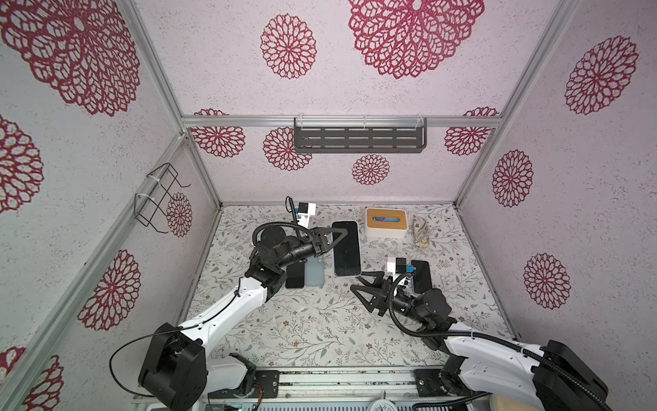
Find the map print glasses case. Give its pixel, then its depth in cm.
(420, 228), 110.4 cm
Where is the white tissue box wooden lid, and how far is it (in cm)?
(382, 223), 112.4 cm
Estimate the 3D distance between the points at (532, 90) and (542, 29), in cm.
16.4
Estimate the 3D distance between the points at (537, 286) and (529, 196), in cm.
29.8
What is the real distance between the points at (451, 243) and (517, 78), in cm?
62.3
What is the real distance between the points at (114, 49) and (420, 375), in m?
1.24
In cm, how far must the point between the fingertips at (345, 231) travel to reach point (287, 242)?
17.3
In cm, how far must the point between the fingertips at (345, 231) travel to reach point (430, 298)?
26.1
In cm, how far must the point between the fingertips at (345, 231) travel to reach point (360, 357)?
42.8
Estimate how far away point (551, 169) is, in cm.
77.3
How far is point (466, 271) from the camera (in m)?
1.01
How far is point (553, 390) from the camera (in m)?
0.41
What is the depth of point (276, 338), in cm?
84.7
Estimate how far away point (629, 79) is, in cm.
57.1
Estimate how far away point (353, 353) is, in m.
0.82
